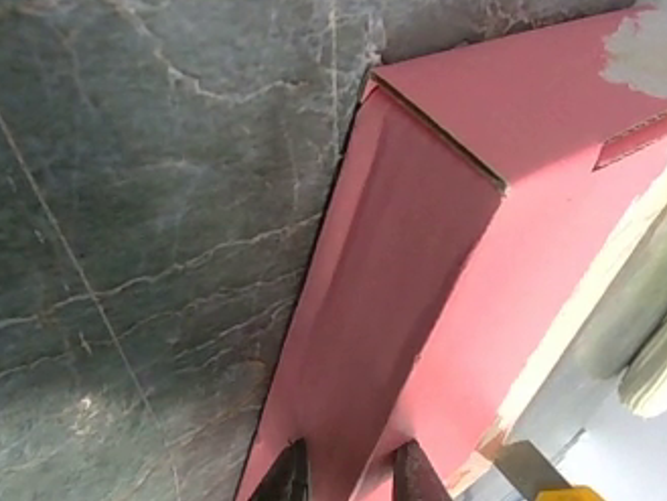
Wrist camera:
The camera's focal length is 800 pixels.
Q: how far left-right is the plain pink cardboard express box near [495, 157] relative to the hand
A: 19 millimetres to the right.
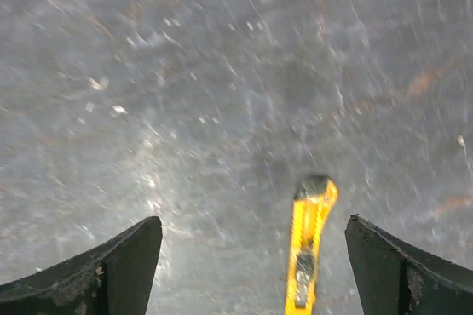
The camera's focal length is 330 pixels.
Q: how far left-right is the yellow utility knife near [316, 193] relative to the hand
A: 50 millimetres to the right.
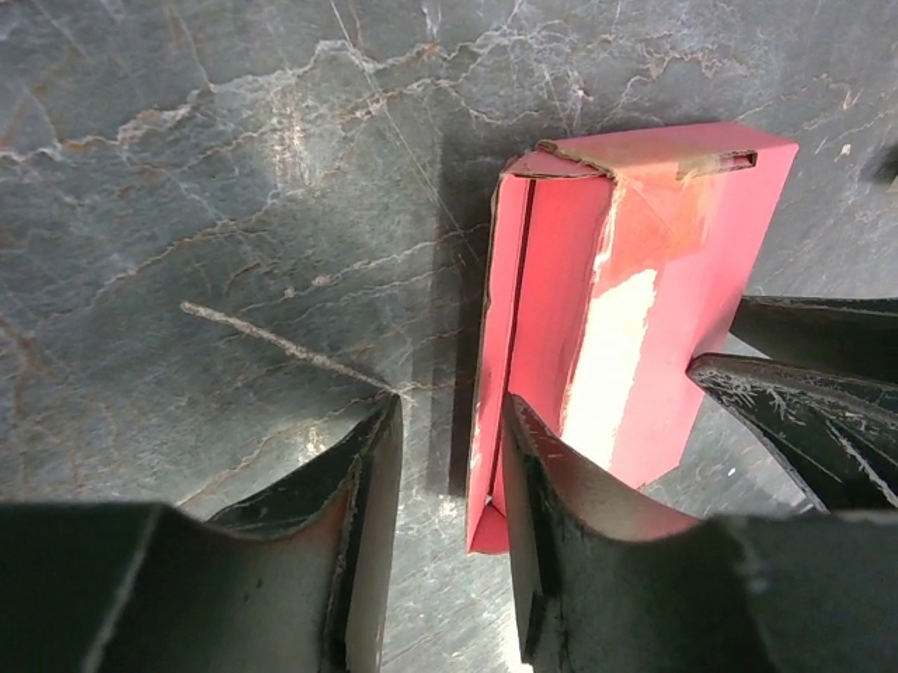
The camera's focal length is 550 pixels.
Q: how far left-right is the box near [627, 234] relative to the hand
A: 42 millimetres to the right.
